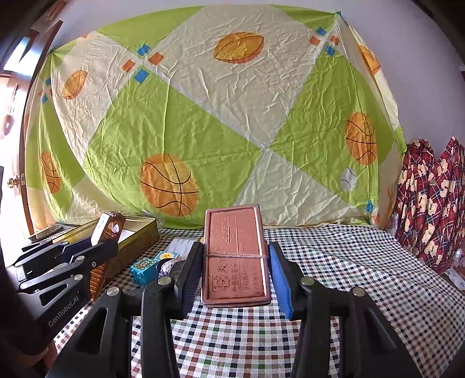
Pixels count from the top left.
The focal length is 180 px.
### Tell me if the copper-coloured flat rectangular box at [235, 262] would slide into a 2 centimetres opening without touching the sides. Yes or no?
no

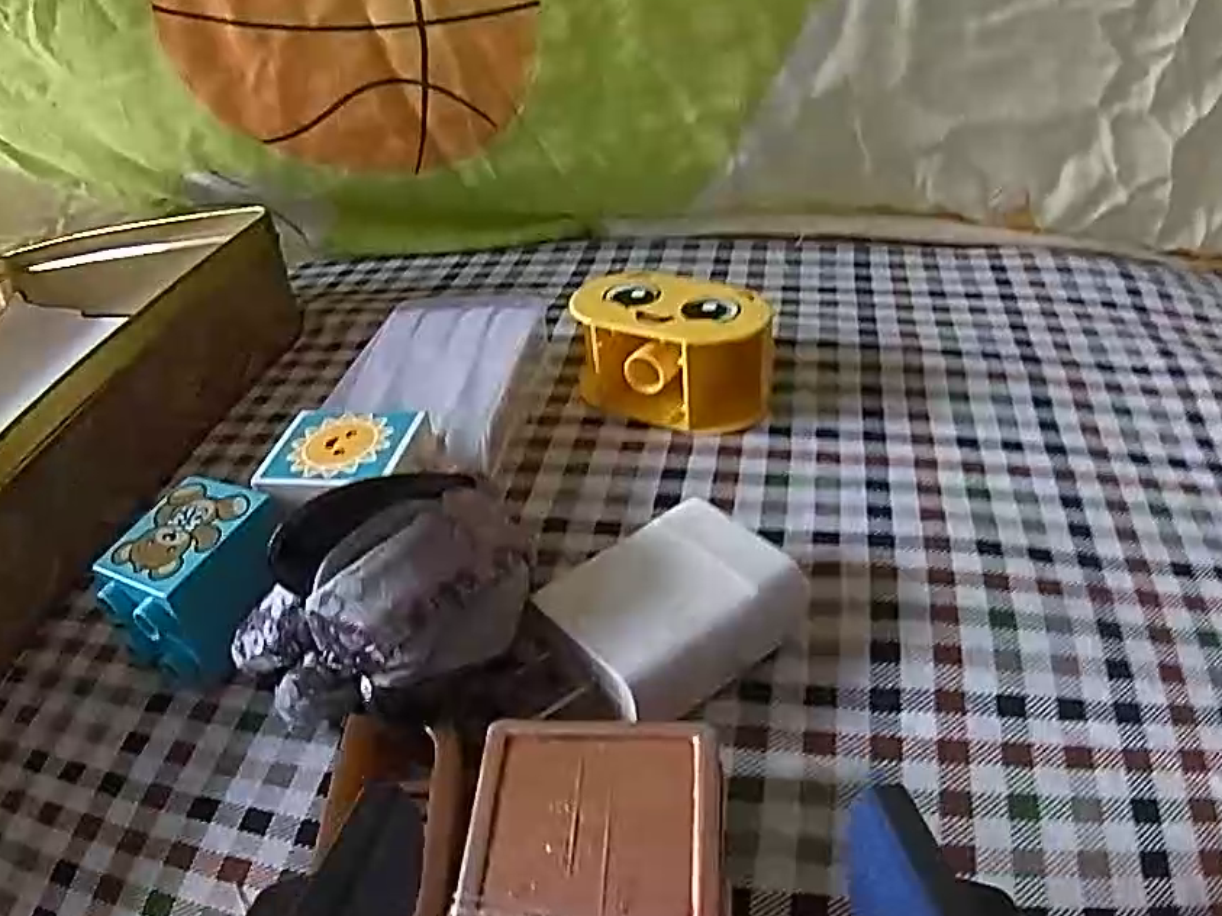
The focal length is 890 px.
### Tell me if the yellow brick at [674, 357] would slide into a 3 centimetres opening without touching the sides. Yes or no?
no

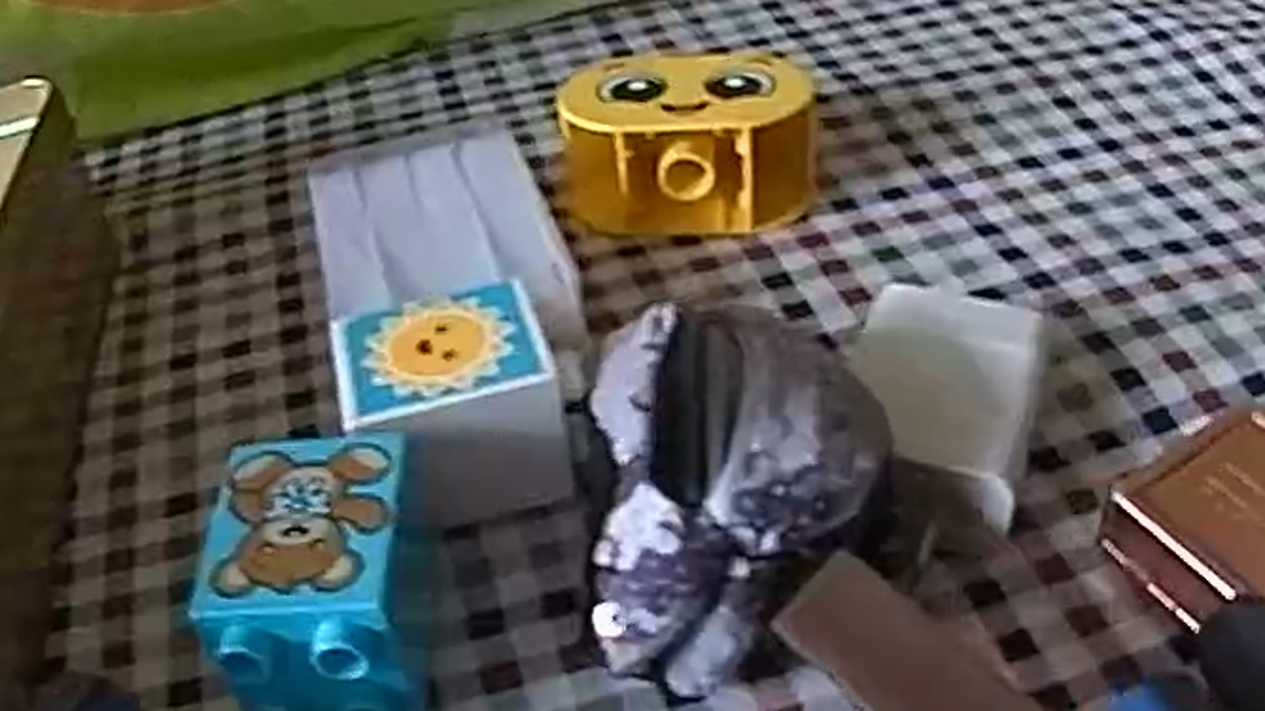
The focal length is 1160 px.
### Tell me if the face block at [685, 152] would slide into a 4 centimetres opening without touching the sides. Yes or no?
no

